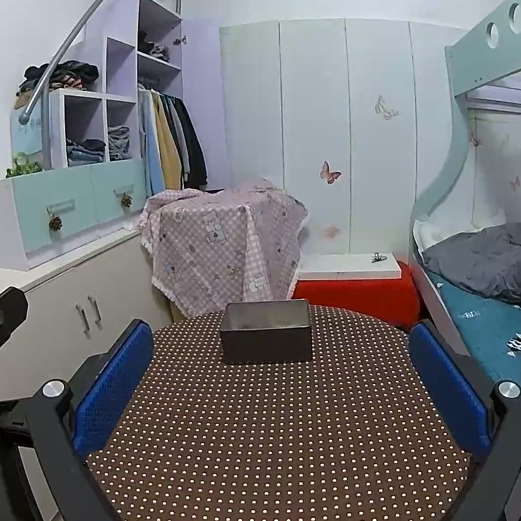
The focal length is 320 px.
the depth move for the brown polka-dot cloth at (322,462) to reach the box at (274,331), relative to the camera, is farther
The way the box at (274,331) must go, vertically in the frame, to land at the brown polka-dot cloth at (322,462) is down.
